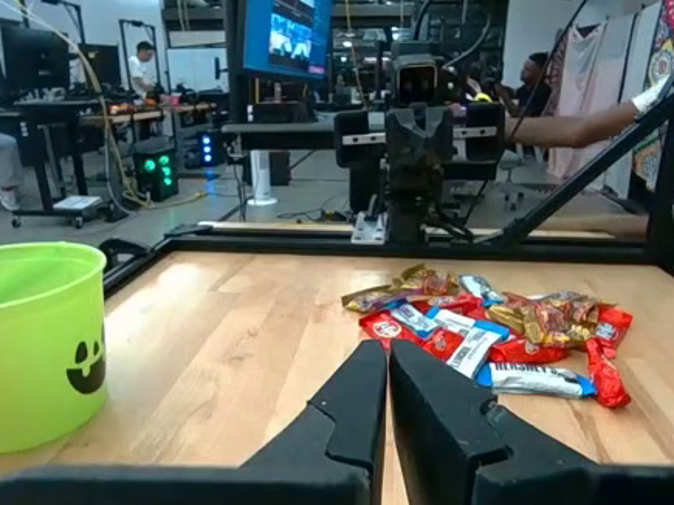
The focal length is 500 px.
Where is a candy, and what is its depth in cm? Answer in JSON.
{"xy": [510, 378], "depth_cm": 41.5}
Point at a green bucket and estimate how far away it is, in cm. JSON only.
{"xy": [24, 363], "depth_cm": 32.8}
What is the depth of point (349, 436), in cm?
6.5
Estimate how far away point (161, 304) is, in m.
0.596
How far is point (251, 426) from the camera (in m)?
0.378
